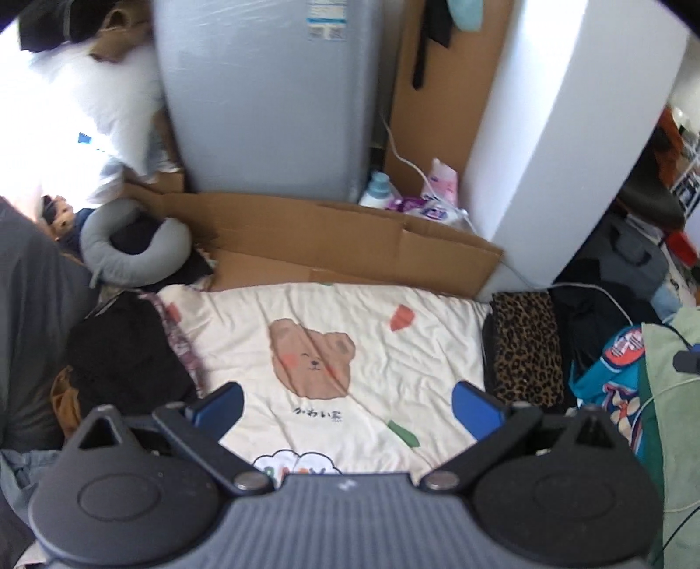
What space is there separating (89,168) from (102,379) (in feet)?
1.651

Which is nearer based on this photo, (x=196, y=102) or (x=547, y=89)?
(x=547, y=89)

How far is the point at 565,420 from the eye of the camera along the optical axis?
7.8 centimetres

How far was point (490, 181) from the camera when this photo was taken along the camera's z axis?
2.112 feet

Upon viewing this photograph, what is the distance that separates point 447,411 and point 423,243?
35.3 centimetres

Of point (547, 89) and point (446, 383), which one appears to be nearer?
point (547, 89)

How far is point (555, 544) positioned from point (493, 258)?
68.0 centimetres

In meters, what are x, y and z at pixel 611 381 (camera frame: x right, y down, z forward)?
(0.550, 0.158, 0.498)

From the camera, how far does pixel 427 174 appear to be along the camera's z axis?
861mm

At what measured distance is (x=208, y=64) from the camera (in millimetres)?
441

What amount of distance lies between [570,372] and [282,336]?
0.700 meters

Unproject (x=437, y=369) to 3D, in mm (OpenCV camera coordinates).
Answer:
(190, 136, 673)

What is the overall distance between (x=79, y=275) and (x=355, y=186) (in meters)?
0.688

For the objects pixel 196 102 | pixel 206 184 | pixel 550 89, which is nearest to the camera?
pixel 550 89

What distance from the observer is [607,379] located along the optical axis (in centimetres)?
51.2

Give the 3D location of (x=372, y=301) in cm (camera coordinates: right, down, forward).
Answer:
(5.2, -1.2, 76.2)

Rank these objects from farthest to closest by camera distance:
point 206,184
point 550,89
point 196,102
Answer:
point 206,184 → point 196,102 → point 550,89

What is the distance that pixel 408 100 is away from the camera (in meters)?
0.686

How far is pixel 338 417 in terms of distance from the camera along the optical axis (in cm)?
60.3

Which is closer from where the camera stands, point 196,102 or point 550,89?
point 550,89

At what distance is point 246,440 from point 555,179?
0.768 m

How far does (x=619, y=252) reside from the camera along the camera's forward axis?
69.0 cm

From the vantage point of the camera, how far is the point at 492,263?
0.657m
